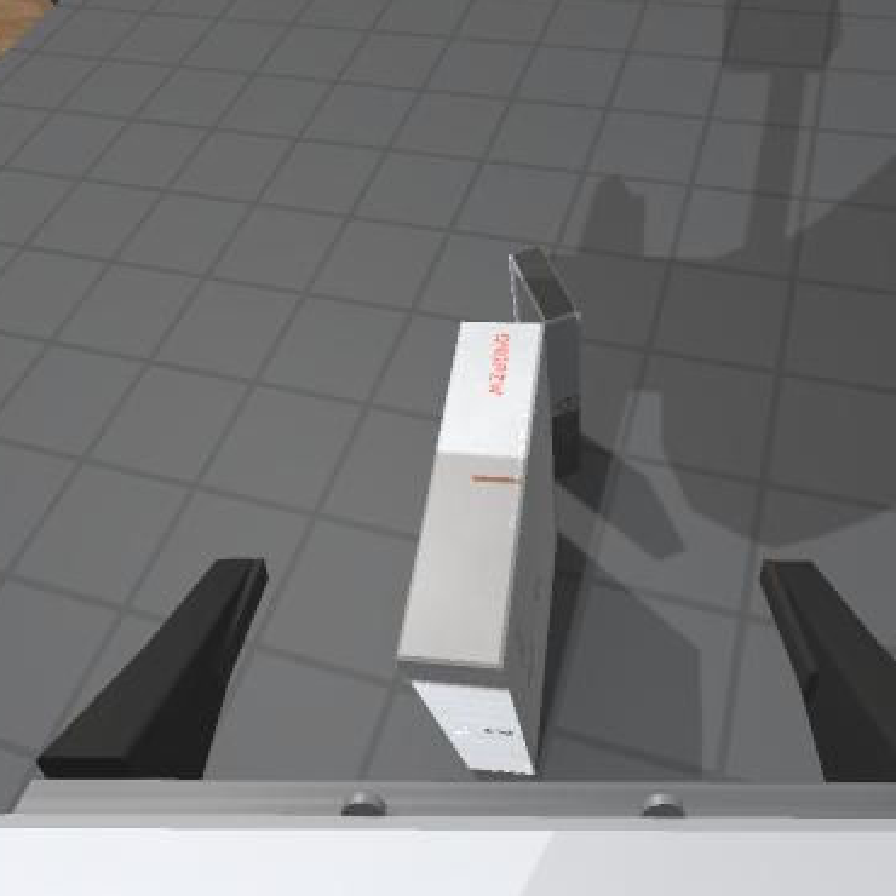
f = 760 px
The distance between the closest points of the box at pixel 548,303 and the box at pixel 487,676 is 2.0 centimetres.
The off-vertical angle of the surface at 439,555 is 90 deg.
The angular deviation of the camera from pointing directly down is 35 deg.
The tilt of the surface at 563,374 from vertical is 0 deg.
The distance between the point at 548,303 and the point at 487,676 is 11.1 centimetres.
